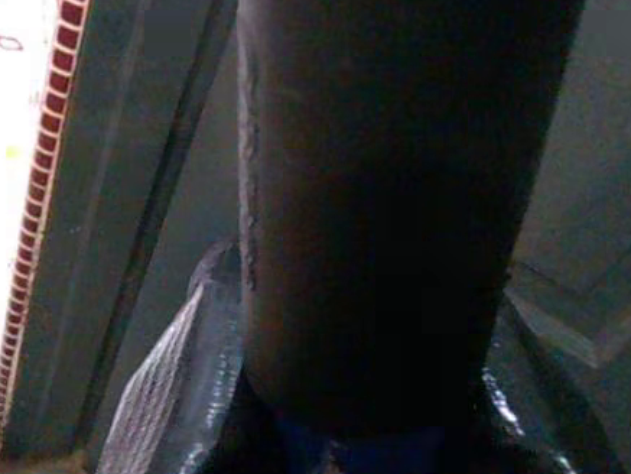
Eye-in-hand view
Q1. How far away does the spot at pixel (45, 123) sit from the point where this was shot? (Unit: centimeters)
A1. 46.8 cm

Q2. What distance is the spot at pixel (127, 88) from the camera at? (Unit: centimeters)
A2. 46.7 cm

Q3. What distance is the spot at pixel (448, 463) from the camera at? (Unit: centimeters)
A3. 6.4 cm

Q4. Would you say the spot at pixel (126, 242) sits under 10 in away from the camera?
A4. No

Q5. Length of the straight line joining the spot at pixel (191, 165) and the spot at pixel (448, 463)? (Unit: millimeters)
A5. 473 mm

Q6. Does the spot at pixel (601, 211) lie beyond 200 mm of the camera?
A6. Yes

